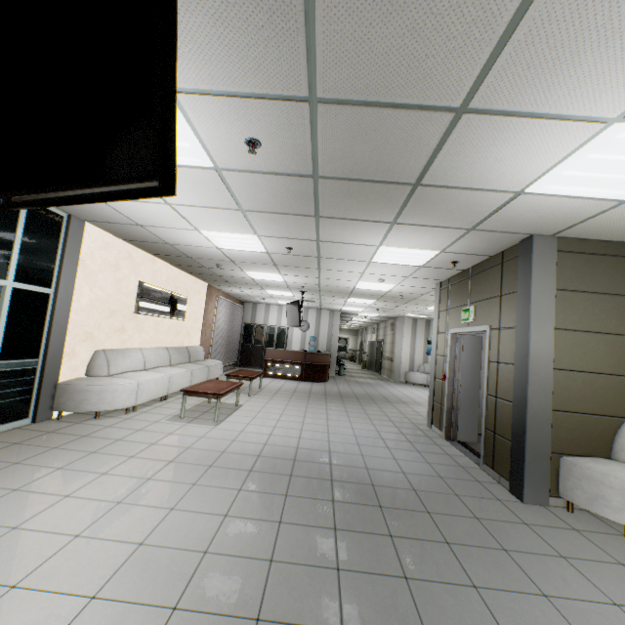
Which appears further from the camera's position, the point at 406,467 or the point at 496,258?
the point at 496,258

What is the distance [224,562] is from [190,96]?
336 cm

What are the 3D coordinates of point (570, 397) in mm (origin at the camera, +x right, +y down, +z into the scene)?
(3158, 1045, 3820)

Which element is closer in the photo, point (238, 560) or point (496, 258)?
point (238, 560)

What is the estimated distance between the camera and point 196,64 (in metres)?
1.94

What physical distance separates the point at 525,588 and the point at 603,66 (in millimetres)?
3433

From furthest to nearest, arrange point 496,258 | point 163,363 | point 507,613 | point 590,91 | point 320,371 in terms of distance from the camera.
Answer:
point 320,371 > point 163,363 > point 496,258 > point 507,613 > point 590,91

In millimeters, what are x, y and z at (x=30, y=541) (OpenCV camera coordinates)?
(-2064, 1677, 2289)

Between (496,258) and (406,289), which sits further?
(406,289)

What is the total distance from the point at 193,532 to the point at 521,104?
394cm

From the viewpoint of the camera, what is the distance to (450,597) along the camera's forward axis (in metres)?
2.16

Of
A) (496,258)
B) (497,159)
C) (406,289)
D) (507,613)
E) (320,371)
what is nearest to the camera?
(507,613)

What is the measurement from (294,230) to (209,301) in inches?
298

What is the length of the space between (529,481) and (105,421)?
20.3ft

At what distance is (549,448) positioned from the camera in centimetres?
375

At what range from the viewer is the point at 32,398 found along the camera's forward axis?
4746mm

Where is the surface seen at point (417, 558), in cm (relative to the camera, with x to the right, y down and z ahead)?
(85, 199, 253)

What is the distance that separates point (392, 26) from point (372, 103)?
529mm

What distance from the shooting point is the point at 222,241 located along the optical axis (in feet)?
18.7

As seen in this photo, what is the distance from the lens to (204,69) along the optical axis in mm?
1975

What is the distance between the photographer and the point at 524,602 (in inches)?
85.9

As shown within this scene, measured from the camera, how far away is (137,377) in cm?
605

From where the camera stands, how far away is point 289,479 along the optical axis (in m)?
3.73
